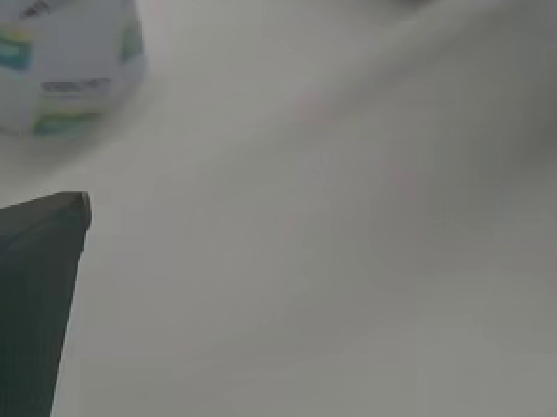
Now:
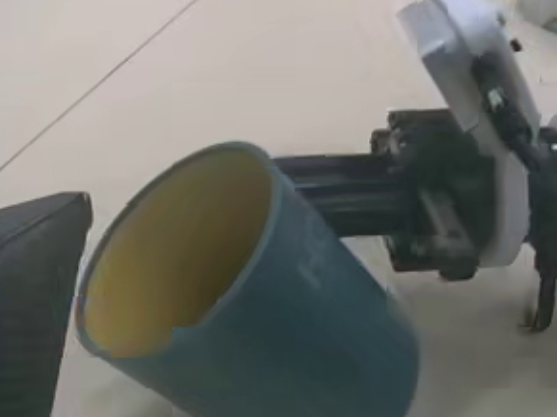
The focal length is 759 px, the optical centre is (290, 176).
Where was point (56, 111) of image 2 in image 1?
out of view
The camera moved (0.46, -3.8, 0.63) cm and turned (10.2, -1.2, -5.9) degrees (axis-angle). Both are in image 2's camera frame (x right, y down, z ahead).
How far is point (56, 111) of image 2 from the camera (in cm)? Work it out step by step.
In image 1: out of view, so can't triangulate
Estimated depth ≈ 46.0 cm
